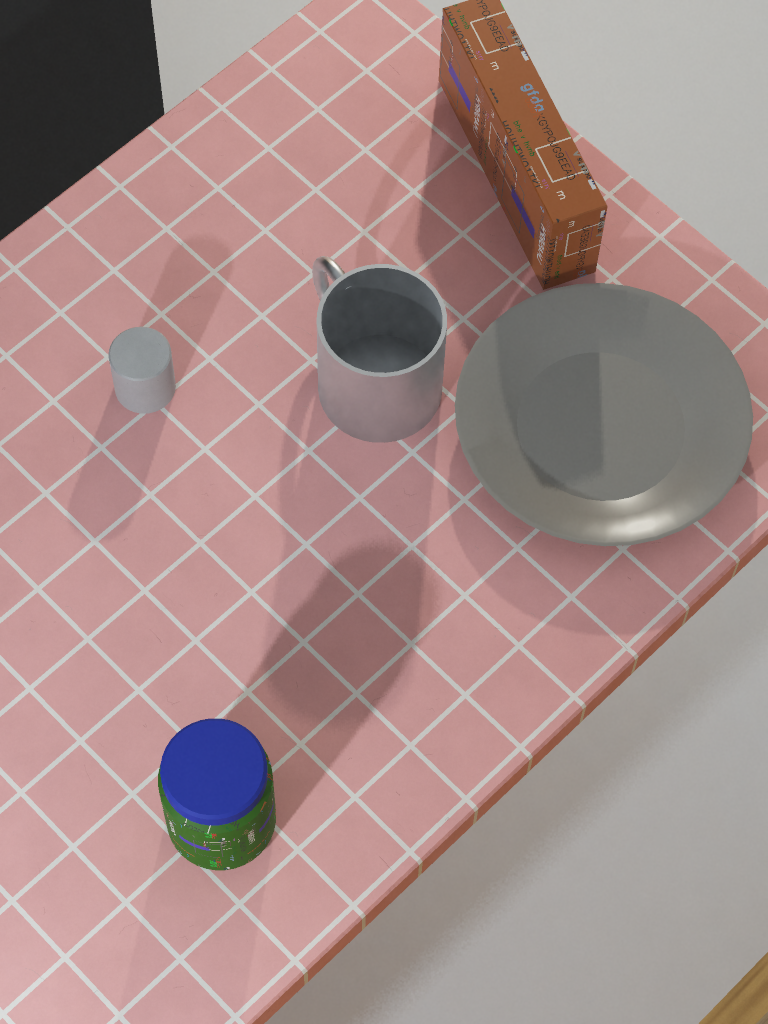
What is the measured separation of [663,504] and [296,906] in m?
0.36

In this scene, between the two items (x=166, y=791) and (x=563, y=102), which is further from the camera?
(x=563, y=102)

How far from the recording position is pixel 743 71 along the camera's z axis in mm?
2496

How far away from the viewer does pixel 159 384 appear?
1.53m

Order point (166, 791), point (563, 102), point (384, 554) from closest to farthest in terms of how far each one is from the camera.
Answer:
1. point (166, 791)
2. point (384, 554)
3. point (563, 102)

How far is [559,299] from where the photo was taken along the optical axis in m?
1.58

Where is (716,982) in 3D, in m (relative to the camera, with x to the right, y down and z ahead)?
(0.297, 0.420, 2.062)

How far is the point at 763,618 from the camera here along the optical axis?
221.6 cm

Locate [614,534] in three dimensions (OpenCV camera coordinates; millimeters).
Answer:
(150, 15, 1504)

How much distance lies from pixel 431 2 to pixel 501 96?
0.99 meters

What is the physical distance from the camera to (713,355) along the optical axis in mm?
1564

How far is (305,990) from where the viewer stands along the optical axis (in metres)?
2.05

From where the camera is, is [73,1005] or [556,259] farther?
[556,259]

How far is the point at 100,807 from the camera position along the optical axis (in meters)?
1.44

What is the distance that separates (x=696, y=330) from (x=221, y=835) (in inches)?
19.24

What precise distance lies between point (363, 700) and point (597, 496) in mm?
212

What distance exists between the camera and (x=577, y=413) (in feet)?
5.12

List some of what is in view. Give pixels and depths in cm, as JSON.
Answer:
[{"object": "plate", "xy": [604, 414], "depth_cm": 156.1}, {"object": "jar", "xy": [217, 794], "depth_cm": 134.1}]
